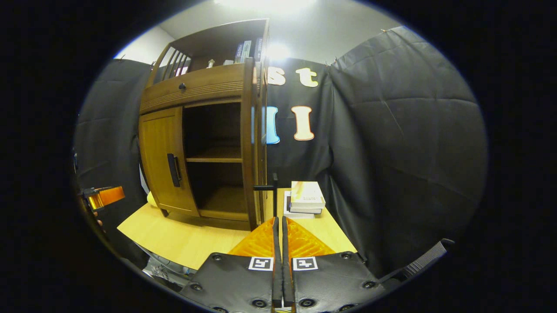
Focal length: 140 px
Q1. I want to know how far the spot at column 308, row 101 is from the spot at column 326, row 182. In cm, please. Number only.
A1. 80.2

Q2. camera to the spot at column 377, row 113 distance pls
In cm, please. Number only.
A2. 60.3

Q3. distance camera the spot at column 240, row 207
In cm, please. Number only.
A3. 57.2

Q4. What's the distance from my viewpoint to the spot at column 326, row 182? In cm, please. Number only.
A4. 116.6

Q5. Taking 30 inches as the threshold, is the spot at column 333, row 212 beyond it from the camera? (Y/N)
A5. Y.

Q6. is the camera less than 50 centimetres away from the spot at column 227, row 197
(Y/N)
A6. N.

